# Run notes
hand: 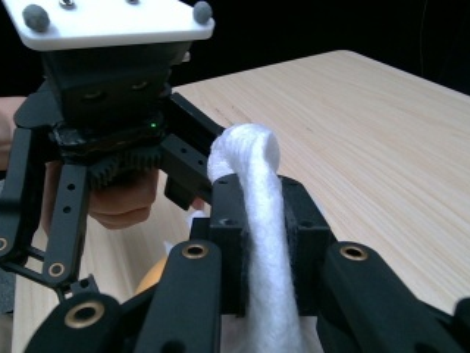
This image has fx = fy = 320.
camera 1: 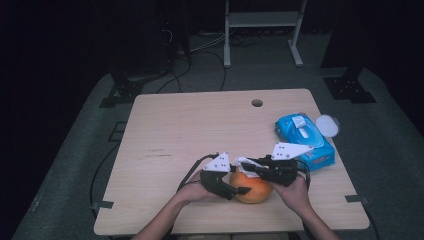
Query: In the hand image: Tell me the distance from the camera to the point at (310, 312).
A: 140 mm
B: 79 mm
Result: B: 79 mm
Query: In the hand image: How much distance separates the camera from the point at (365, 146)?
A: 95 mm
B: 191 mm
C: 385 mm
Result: C: 385 mm
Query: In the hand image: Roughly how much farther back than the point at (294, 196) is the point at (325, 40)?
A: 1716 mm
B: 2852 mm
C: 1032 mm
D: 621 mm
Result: C: 1032 mm
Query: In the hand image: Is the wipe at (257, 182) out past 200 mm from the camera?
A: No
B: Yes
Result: A: No
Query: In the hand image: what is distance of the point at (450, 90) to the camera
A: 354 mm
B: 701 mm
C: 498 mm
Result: C: 498 mm
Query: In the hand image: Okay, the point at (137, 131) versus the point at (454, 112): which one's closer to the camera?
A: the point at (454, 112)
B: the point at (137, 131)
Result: B: the point at (137, 131)
